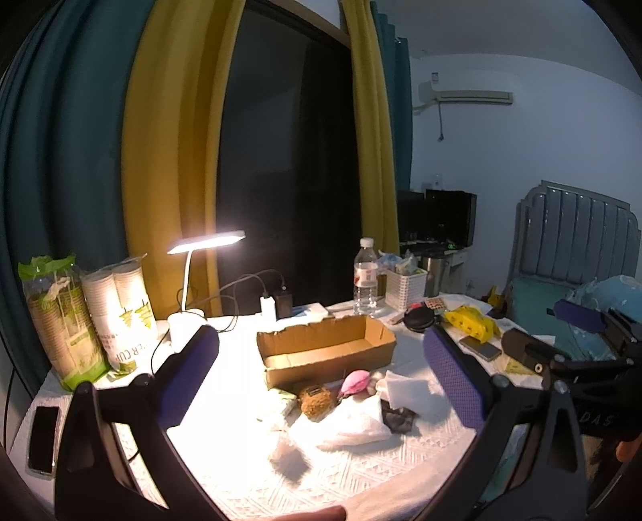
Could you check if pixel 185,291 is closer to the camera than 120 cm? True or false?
true
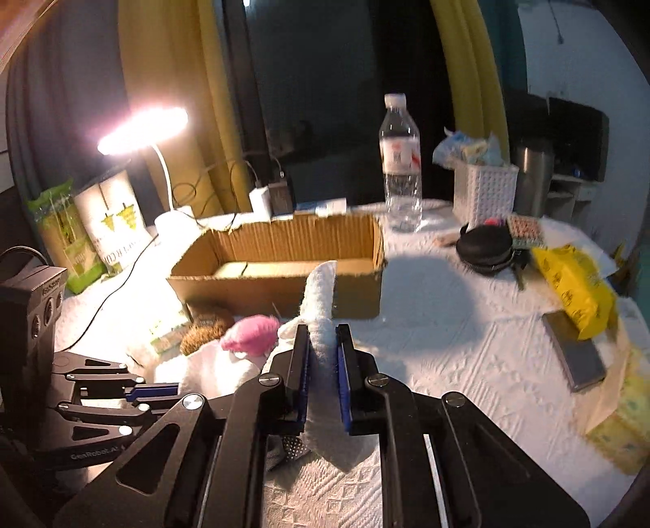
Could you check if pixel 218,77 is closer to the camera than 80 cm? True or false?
true
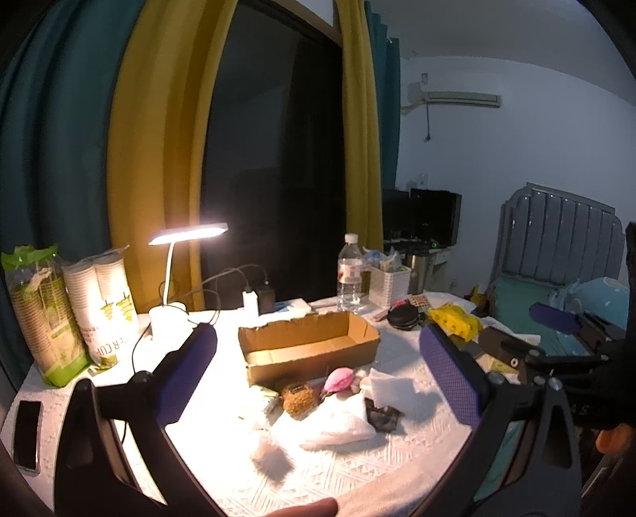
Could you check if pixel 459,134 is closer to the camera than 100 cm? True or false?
false
